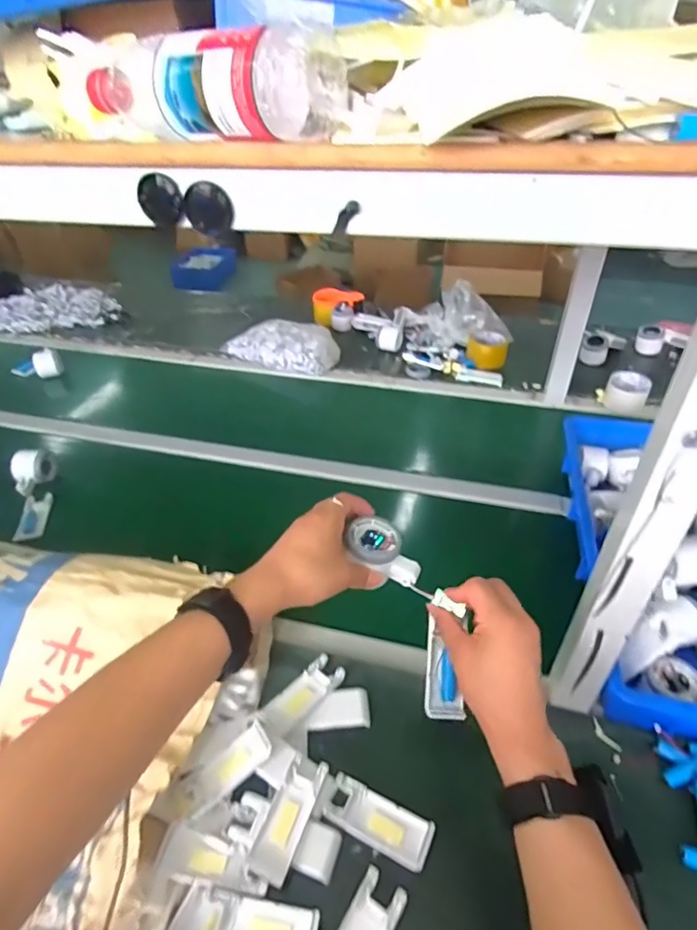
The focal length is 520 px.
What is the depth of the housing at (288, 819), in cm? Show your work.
Endpoints: (324, 764), (273, 887)
Real size ~ 12.7 cm
Size in pixels = sqrt((324 - 273)**2 + (887 - 764)**2) = 133 px
Distance from the camera = focal length * real size / size in pixels = 520 * 12.7 / 133 = 49.7 cm
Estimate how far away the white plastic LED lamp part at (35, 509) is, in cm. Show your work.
Endpoints: (32, 449), (36, 539)
Real size ~ 15.6 cm
Size in pixels = sqrt((36 - 32)**2 + (539 - 449)**2) = 90 px
Distance from the camera = focal length * real size / size in pixels = 520 * 15.6 / 90 = 90.1 cm
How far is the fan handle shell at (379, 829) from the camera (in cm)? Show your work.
Endpoints: (328, 794), (429, 850)
Real size ~ 11.2 cm
Size in pixels = sqrt((429 - 328)**2 + (850 - 794)**2) = 115 px
Distance from the camera = focal length * real size / size in pixels = 520 * 11.2 / 115 = 50.6 cm
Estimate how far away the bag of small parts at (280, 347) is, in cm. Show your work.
Endpoints: (223, 344), (339, 360)
Real size ~ 28.8 cm
Size in pixels = sqrt((339 - 223)**2 + (360 - 344)**2) = 117 px
Distance from the camera = focal length * real size / size in pixels = 520 * 28.8 / 117 = 128.0 cm
